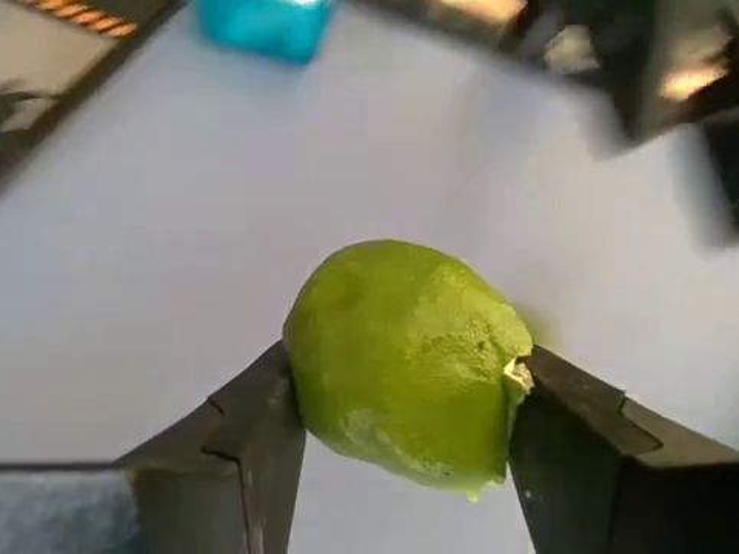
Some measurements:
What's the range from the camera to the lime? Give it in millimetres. The depth is 82 mm.
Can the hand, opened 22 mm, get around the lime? no
